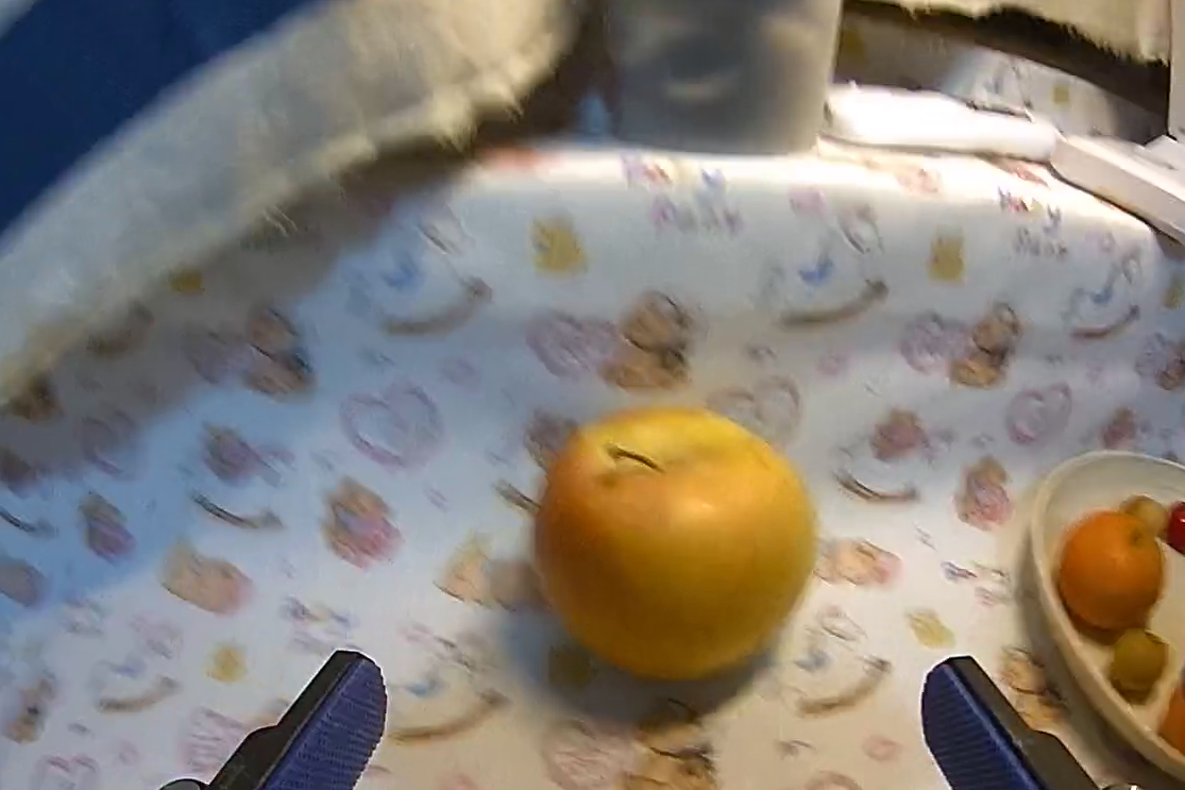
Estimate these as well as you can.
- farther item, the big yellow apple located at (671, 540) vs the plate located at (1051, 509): the plate
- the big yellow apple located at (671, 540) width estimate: 84mm
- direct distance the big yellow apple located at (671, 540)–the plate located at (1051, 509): 185mm
